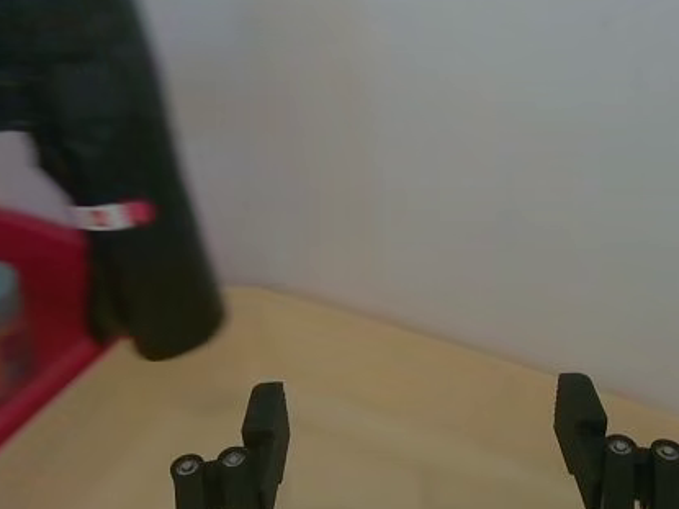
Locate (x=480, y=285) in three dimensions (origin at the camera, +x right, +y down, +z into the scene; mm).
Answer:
(85, 19, 383)

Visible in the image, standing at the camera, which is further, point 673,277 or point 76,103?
point 673,277

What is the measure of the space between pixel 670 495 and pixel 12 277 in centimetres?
37.5

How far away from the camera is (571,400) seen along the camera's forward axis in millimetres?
160

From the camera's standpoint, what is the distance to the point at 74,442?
1.139 ft

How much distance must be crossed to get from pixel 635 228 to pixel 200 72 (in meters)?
0.264

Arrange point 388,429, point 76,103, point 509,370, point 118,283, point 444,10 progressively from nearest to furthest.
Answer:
point 76,103 → point 118,283 → point 444,10 → point 509,370 → point 388,429

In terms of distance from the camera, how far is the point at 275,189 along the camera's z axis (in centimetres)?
41.2

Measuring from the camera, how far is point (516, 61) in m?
0.313

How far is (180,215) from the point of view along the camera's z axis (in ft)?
0.869

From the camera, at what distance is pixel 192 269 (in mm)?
276

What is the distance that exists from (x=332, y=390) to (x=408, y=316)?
7.3 centimetres

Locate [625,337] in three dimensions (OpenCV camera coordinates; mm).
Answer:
(165, 48, 358)

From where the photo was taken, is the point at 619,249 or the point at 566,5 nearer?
the point at 566,5

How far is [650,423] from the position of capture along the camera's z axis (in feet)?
1.128

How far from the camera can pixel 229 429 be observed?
41.7 cm

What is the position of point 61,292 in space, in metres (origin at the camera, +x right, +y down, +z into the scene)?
(-0.205, 0.028, 0.493)

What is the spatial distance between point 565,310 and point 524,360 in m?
0.047

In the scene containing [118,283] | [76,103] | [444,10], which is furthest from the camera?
[444,10]

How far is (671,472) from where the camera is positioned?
13.6 cm

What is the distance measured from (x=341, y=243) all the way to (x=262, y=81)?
0.109 metres

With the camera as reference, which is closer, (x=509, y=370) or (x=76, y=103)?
(x=76, y=103)

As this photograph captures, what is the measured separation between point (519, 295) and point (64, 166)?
253 mm
